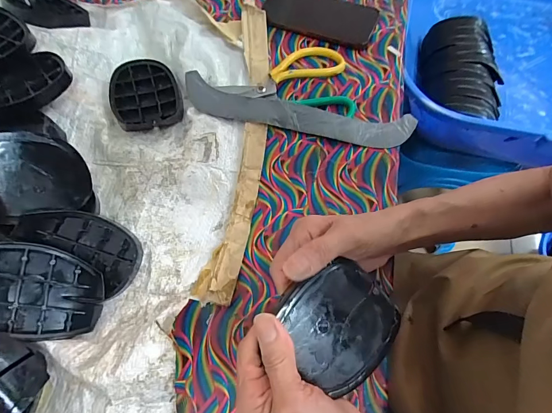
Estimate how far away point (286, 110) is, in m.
0.403
